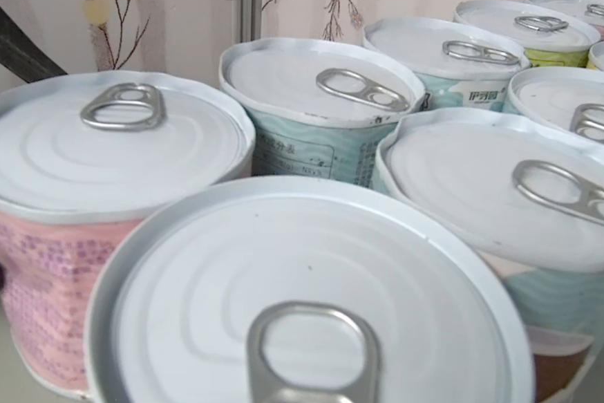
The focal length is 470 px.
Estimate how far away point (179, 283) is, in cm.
8.3
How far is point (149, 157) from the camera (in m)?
0.118
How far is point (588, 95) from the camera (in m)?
0.179
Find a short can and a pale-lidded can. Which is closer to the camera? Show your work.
Short can: at (553, 35), depth ≈ 24.5 cm
Pale-lidded can: at (549, 202), depth ≈ 11.5 cm
Compare the depths: 11.5 < 24.5
Answer: pale-lidded can
